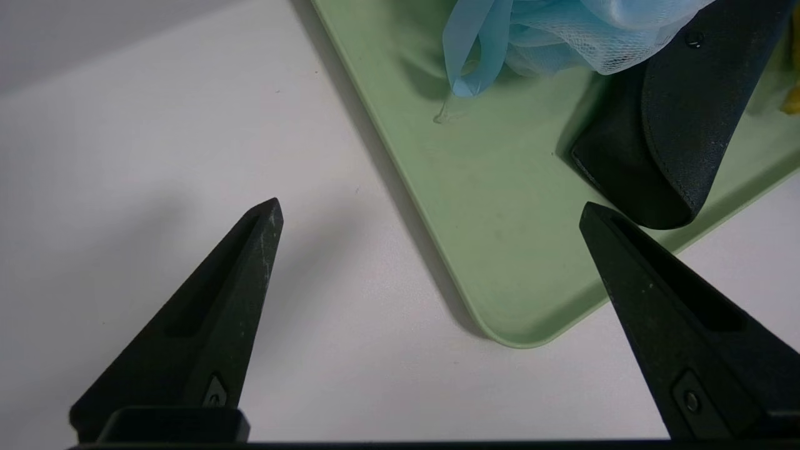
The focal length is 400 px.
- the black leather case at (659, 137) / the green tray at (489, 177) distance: 9.0 centimeters.
